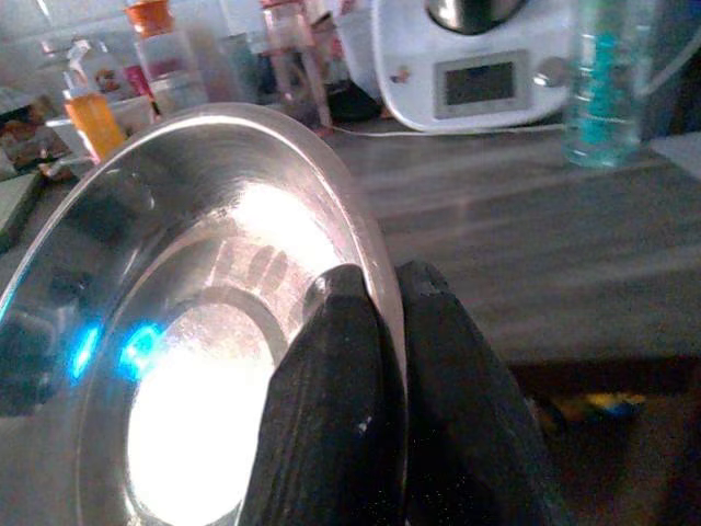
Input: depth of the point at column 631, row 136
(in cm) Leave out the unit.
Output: 39.9
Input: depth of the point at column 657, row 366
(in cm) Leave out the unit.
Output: 23.5
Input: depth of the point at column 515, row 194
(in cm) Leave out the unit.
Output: 40.2
